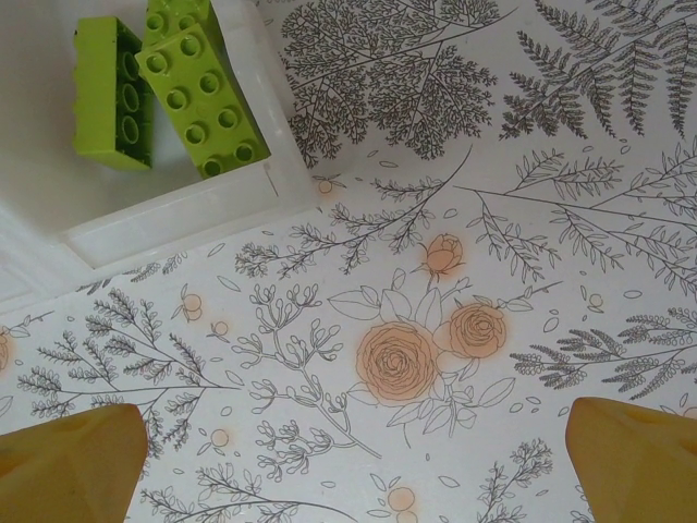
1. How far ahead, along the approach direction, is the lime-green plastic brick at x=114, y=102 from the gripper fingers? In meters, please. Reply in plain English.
The gripper's remaining advance to be level with the lime-green plastic brick at x=114, y=102 is 0.133 meters.
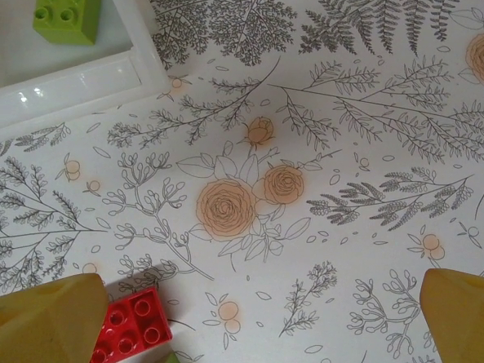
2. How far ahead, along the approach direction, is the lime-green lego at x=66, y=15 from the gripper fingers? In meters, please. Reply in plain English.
The gripper's remaining advance to be level with the lime-green lego at x=66, y=15 is 0.159 meters.
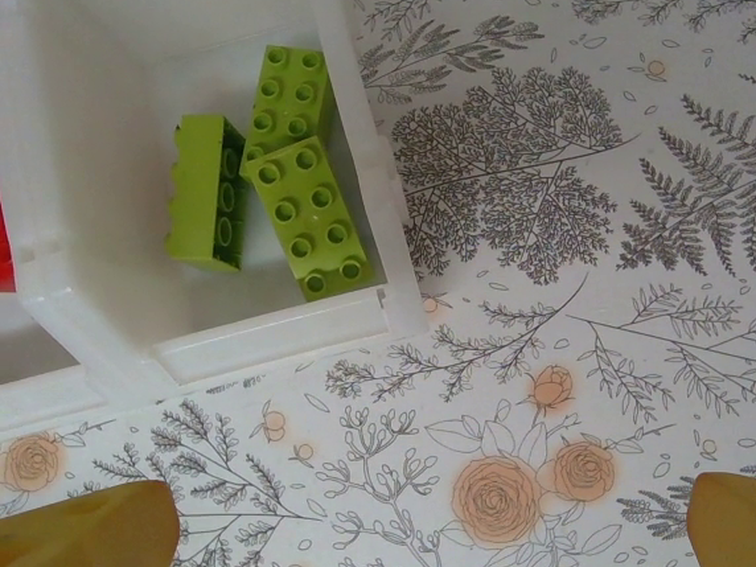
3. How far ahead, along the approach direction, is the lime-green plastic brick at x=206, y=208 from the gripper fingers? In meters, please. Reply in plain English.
The gripper's remaining advance to be level with the lime-green plastic brick at x=206, y=208 is 0.145 meters.
